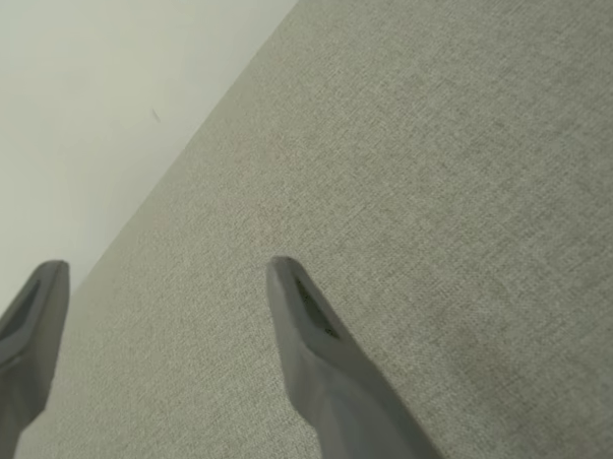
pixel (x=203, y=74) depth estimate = 56.0 cm
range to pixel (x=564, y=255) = 15.6 cm
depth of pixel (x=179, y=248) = 31.4 cm
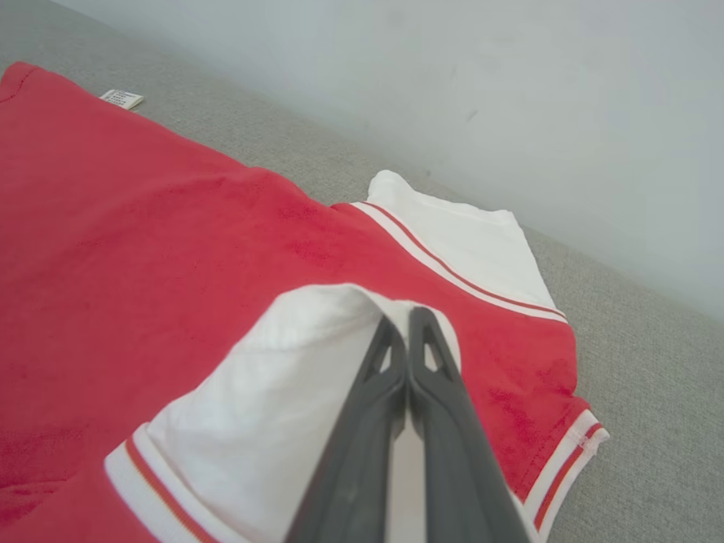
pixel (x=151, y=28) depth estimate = 59.7 cm
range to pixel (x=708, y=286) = 36.7 cm
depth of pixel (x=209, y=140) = 32.1 cm
